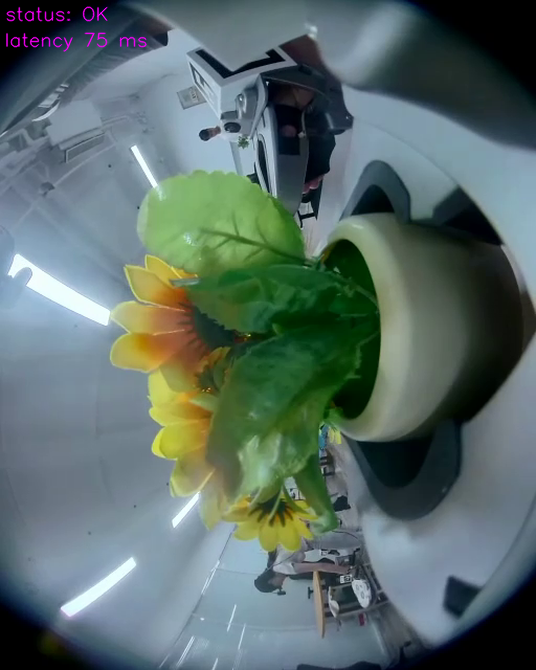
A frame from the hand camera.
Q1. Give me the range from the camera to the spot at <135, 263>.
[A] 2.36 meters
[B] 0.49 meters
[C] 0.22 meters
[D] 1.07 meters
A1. A

